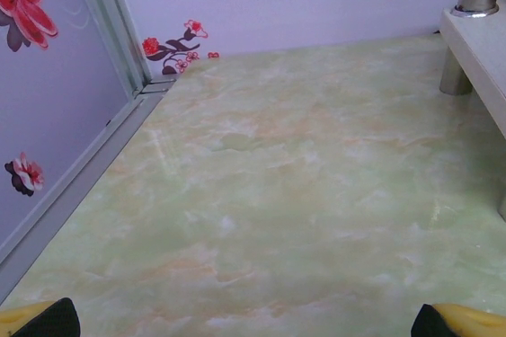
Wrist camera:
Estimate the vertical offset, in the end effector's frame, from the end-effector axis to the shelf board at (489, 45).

up 44 millimeters

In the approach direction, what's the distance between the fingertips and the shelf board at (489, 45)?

169 millimeters

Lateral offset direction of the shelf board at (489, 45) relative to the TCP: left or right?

right

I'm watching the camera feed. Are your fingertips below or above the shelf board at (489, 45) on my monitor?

below

